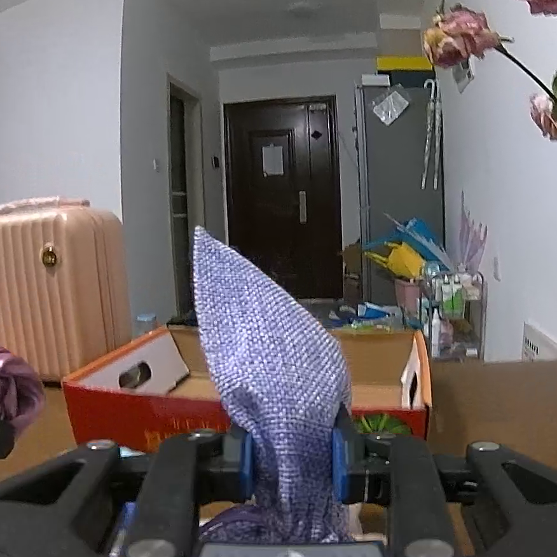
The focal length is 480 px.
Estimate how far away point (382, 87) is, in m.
2.835
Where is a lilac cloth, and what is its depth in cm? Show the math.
Position in the image: (278, 372)
Opposite edges: (216, 387), (349, 383)
Size in pixels = √((349 - 216)² + (387 - 383)²) = 133 px
Actual size ≈ 3.4 cm
Depth = focal length × actual size / size in pixels = 480 × 3.4 / 133 = 12.3 cm
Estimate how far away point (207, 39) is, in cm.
407.7
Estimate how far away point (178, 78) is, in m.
3.548
